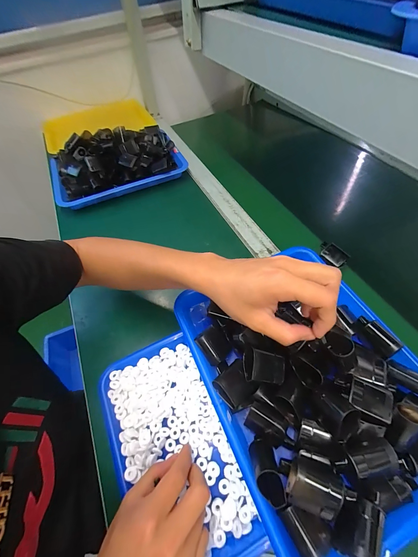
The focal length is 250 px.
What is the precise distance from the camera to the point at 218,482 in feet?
0.943

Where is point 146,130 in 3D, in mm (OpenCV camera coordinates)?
(-183, -431, 721)

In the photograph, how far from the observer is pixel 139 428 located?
0.315m

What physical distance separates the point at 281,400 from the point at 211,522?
14.7cm

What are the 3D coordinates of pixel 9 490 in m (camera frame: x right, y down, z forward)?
(-0.204, 0.217, 0.253)

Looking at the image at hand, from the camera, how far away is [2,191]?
1.010 meters

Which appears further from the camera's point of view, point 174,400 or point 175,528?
point 174,400

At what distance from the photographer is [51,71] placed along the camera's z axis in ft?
2.390

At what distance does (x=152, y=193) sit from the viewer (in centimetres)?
64.0

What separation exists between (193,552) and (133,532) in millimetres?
60

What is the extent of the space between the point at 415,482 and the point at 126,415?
0.323 meters

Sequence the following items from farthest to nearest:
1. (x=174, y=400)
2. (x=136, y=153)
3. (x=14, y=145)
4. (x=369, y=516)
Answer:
(x=14, y=145) > (x=136, y=153) > (x=174, y=400) > (x=369, y=516)

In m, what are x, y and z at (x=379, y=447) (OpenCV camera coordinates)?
(0.164, 0.163, 0.238)

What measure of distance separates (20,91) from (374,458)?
3.764ft

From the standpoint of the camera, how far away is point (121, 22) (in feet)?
2.666

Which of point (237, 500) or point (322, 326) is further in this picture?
point (237, 500)

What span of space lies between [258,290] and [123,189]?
517 millimetres

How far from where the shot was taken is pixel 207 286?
257mm

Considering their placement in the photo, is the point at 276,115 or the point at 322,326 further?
the point at 276,115

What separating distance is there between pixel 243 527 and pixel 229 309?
23.5 centimetres

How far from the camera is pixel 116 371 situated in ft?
1.149

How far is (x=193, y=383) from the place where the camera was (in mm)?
347

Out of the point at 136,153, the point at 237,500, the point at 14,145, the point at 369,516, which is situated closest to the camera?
the point at 369,516
